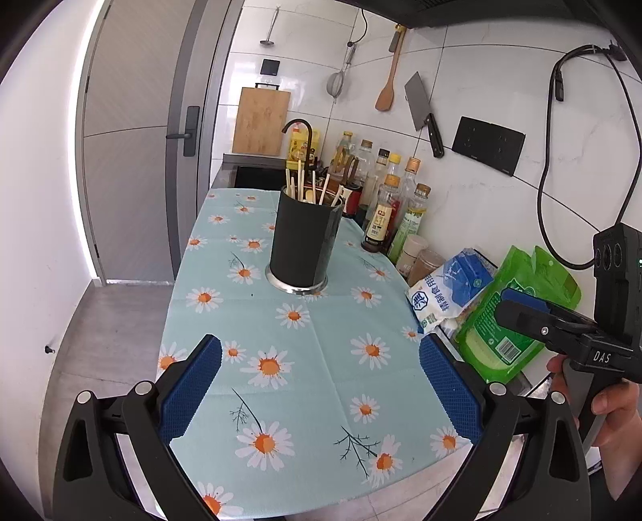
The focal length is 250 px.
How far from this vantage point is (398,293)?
503mm

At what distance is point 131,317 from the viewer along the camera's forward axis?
1229mm

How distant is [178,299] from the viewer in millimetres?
352

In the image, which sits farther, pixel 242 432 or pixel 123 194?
pixel 123 194

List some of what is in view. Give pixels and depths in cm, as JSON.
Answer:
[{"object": "black utensil holder", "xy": [304, 243], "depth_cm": 38.9}, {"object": "daisy tablecloth", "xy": [321, 372], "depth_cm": 31.0}]

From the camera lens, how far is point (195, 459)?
6.77 inches

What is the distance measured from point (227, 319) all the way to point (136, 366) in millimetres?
1182

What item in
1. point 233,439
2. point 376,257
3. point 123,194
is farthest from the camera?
point 123,194

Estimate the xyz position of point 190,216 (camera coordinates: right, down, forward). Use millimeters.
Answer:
(-786, -308, 1310)

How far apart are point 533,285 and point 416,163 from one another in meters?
0.395

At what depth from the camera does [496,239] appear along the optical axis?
0.380m

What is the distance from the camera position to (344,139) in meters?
0.882

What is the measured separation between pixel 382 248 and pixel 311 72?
3.488 feet

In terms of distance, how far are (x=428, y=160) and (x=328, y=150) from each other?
77.2 centimetres

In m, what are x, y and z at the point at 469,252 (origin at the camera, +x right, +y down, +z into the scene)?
(0.290, -0.031, 0.429)

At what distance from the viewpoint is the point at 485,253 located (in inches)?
15.98

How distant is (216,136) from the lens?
1.089 metres
